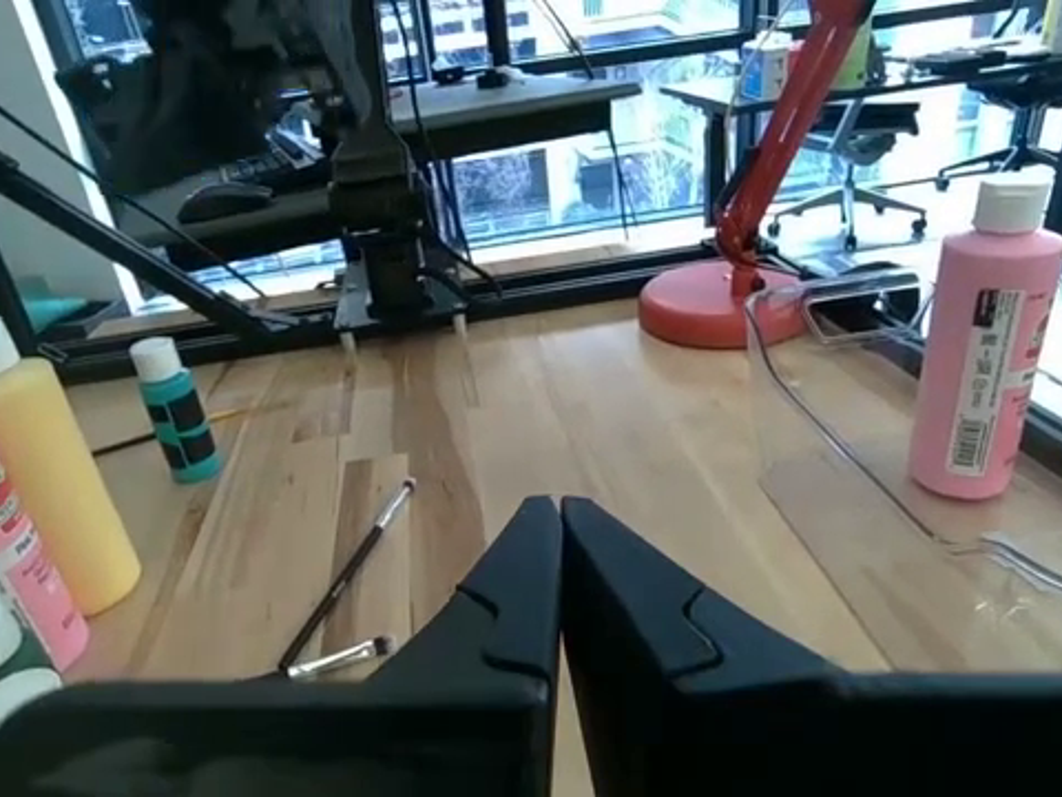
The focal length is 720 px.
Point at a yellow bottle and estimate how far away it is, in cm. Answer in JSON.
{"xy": [5, 386], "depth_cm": 33.4}
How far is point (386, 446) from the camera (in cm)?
51.0
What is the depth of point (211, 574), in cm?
40.7
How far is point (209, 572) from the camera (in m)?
0.410
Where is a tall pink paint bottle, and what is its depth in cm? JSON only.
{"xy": [1003, 257], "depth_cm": 32.3}
